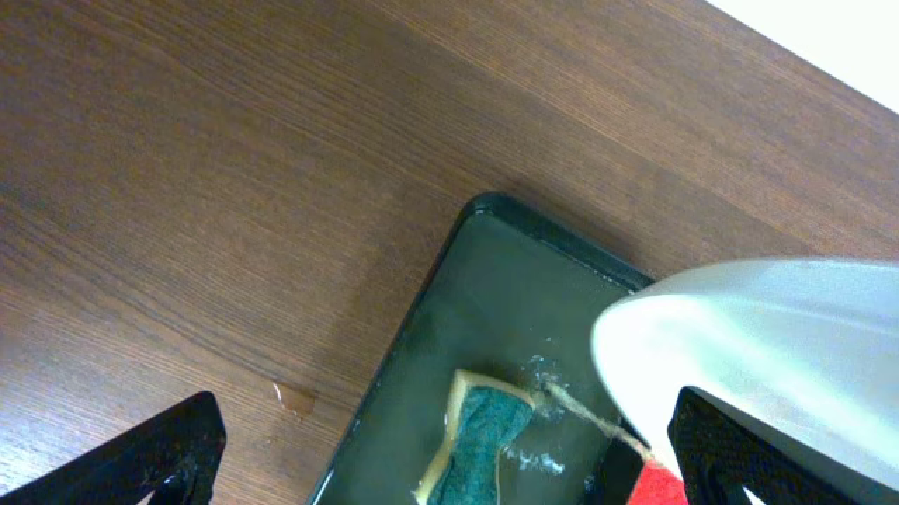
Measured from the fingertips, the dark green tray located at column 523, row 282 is 0.244 m away.
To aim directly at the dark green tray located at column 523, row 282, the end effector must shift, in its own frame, down.
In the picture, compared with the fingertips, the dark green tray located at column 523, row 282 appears higher.
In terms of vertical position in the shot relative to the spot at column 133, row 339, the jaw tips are further down.
